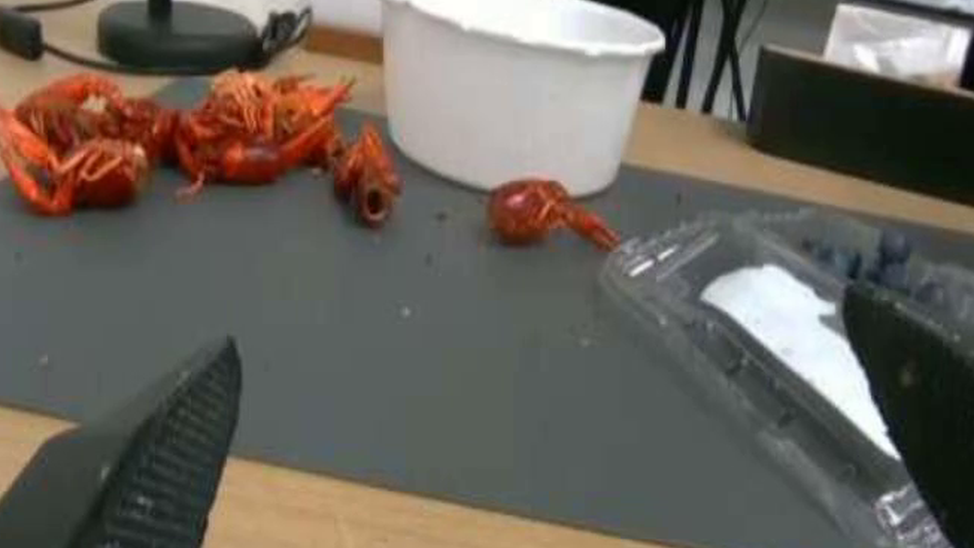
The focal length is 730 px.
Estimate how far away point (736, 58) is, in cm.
202.1
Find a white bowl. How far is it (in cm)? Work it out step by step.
Pixel: (509, 79)
Edges: (383, 63), (633, 113)
Span in pixels = sqrt((633 - 383)^2 + (113 - 63)^2) = 255 px
Actual span: about 18.3 cm
Distance from the camera = focal length * actual span / span in pixels = 730 * 18.3 / 255 = 52.4 cm
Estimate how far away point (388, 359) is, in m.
0.336
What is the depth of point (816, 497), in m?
0.297
